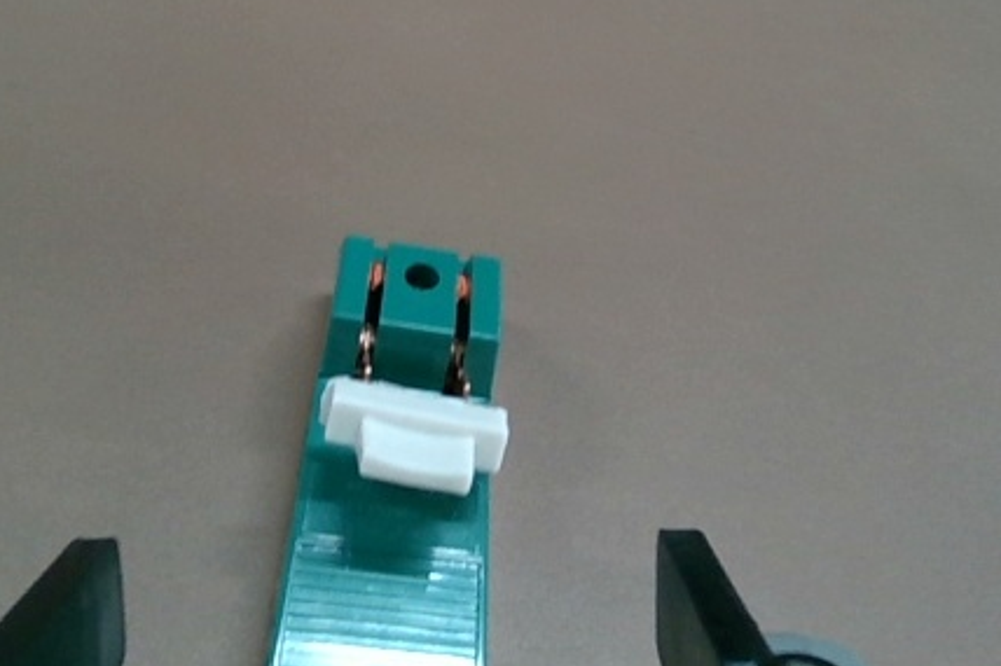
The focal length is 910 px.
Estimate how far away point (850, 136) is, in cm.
38.0
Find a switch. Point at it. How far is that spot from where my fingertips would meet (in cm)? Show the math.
Where the fingertips would meet: pixel (394, 553), depth ≈ 16.4 cm
Switch: pixel (389, 522), depth ≈ 18.9 cm
Forward = object depth - fingertip depth = 18.9 - 16.4 = 2.5 cm
Right of the fingertips ≈ -0.3 cm
Down from the fingertips ≈ 0.3 cm
Straight-line distance = sqrt(forward^2 + right^2 + down^2) = sqrt(2.5^2 + (-0.3)^2 + 0.3^2) = 2.5 cm
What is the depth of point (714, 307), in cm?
29.6
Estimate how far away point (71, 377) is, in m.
0.235
